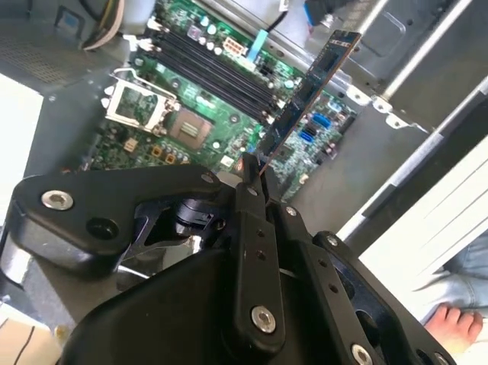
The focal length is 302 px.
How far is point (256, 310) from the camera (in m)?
0.06
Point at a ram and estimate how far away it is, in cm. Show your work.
Position in the image: (309, 87)
Opposite edges: (264, 153), (349, 31)
Size in the image = √((349 − 264)² + (153 − 31)²) = 149 px
Physical size ≈ 6.7 cm
Depth = focal length × physical size ÷ size in the image = 302 × 6.7 ÷ 149 = 13.6 cm
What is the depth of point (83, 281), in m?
0.07
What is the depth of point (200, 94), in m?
0.34
